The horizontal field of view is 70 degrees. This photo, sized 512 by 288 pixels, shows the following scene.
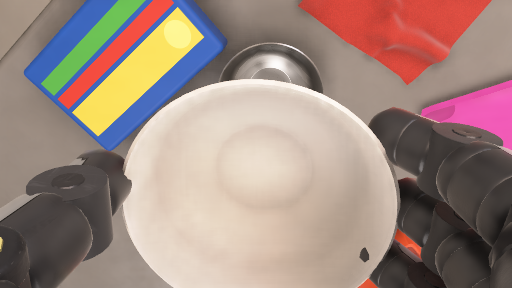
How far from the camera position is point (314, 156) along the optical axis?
183 millimetres

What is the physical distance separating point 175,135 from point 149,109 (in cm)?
36.4

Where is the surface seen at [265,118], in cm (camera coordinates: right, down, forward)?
(0.5, -1.2, 17.6)

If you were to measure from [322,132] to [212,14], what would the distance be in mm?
400

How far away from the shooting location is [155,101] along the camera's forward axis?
0.509 m

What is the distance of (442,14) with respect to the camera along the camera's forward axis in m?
0.506

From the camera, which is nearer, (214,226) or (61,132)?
(214,226)

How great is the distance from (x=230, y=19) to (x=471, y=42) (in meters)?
0.345

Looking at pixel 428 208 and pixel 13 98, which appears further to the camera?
pixel 13 98

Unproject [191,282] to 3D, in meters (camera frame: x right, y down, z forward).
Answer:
(-0.031, 0.067, 0.176)

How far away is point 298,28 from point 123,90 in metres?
0.261

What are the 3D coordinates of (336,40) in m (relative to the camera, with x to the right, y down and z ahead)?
(0.116, -0.149, 0.526)

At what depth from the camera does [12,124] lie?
596mm

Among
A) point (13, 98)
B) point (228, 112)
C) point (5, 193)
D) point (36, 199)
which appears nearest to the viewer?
point (36, 199)

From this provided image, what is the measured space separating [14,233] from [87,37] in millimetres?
442

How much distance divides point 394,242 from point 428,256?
30 millimetres

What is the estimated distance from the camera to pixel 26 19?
1.353m

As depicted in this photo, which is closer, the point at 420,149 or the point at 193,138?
the point at 420,149

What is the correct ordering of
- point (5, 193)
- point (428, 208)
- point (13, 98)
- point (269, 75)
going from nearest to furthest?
point (428, 208), point (269, 75), point (13, 98), point (5, 193)

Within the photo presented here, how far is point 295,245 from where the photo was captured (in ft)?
0.640

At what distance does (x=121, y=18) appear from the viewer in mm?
466

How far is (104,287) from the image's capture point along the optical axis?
73.0cm

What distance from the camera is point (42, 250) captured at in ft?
0.333
